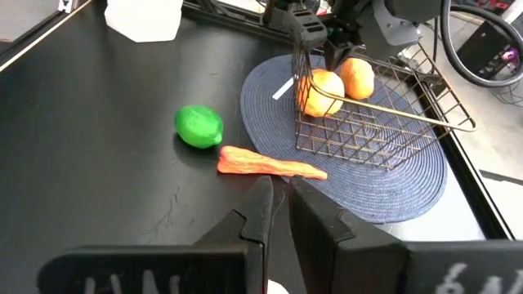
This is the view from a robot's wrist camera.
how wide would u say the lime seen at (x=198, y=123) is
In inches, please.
approximately 2.3 in
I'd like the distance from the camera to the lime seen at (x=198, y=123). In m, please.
approximately 0.316 m
